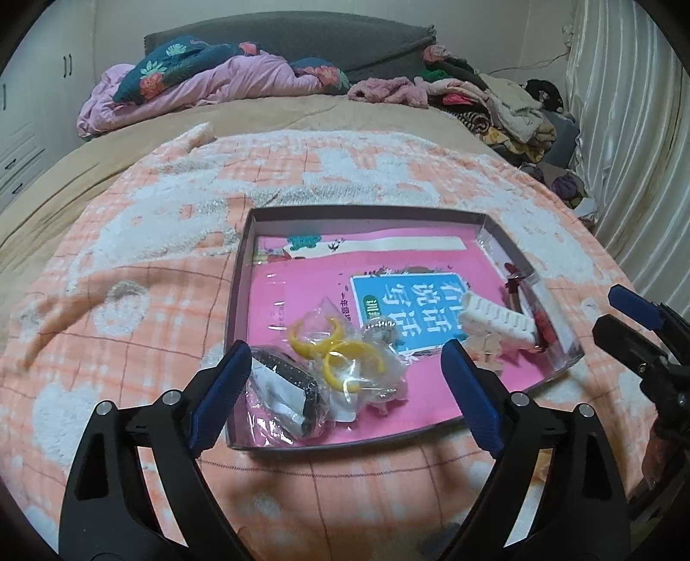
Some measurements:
From the lens, the point at [436, 377] is about 7.4 in away.
The distance from the camera to the point at [428, 285] is 10.0 in.
The actual distance between the point at [192, 256] and the point at [305, 50] is close to 71.2 in.
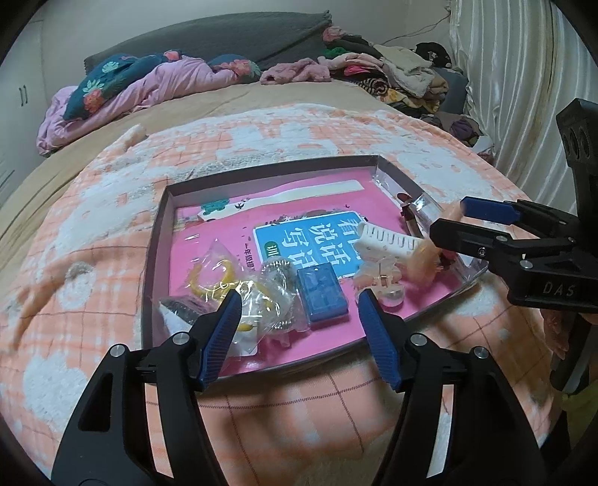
From the lens, the point at [198, 156] is about 15.0 in away.
The distance from the camera to the point at [237, 418] is 4.6 in.
The actual distance between the point at [434, 219] and the point at [422, 119] is close to 62.1 in.
